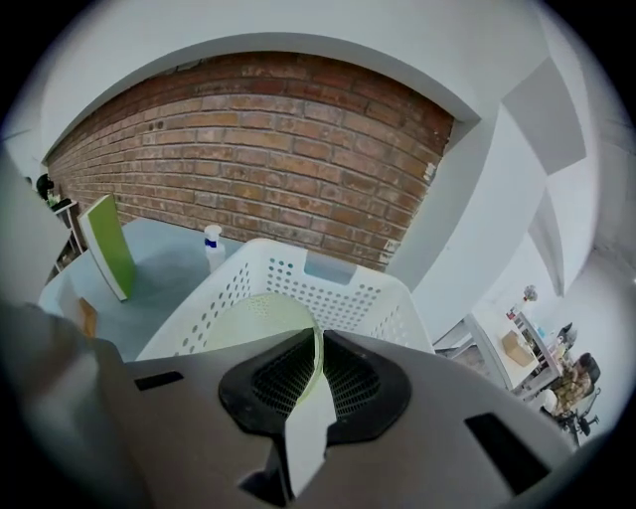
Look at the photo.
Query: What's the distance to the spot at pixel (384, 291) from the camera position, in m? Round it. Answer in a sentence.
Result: The range from the camera to the spot at pixel (384, 291) is 0.23 m.
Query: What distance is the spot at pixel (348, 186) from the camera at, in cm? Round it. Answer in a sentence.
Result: The spot at pixel (348, 186) has a depth from the camera of 46 cm.
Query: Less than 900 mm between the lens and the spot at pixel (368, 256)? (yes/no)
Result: Yes
